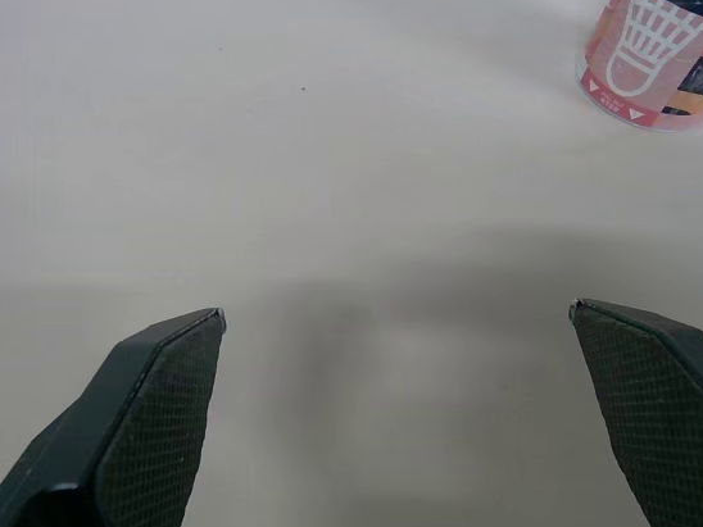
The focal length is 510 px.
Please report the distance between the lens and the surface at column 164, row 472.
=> About 0.070 m.
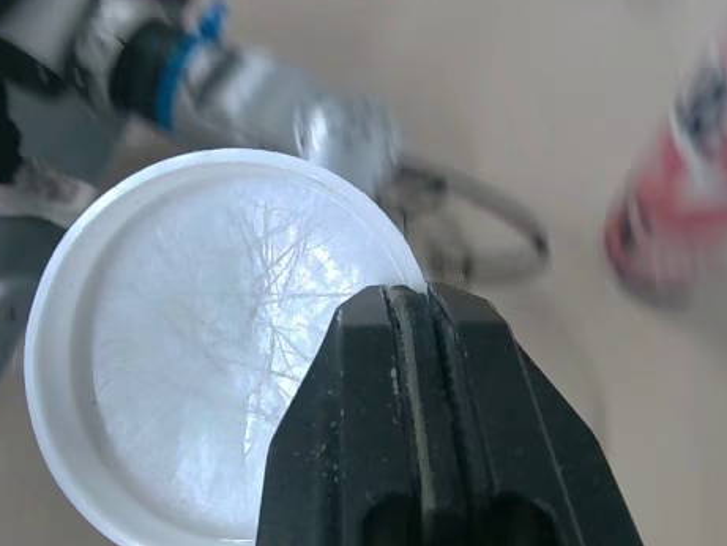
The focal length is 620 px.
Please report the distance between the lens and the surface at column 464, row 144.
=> About 0.392 m.
